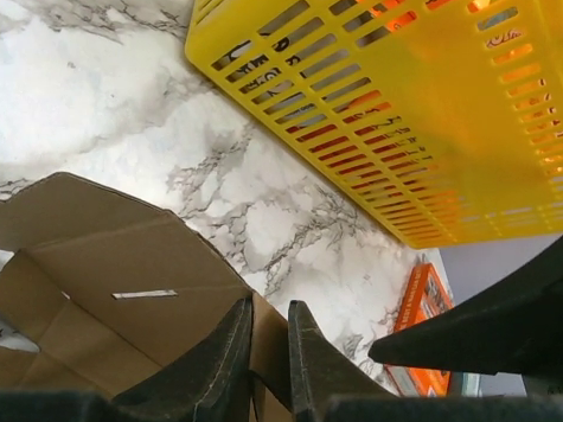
- To center the gripper on the basket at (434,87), go left or right?
- Right.
- In this image, how far are the gripper's fingertips from the box at (426,300)? No need to be exact. Don't use digits.
- Forty-three centimetres.
- is the cardboard at (110,283) on the gripper's right side
True or false?
- False.
- How much reach is still needed along the approach axis to get level with the basket? No need to be exact. Don't use digits.
- Twenty-two centimetres.
- remaining fingertip advance to the cardboard at (110,283)? No need to be exact. Don't use digits.
- Three centimetres.
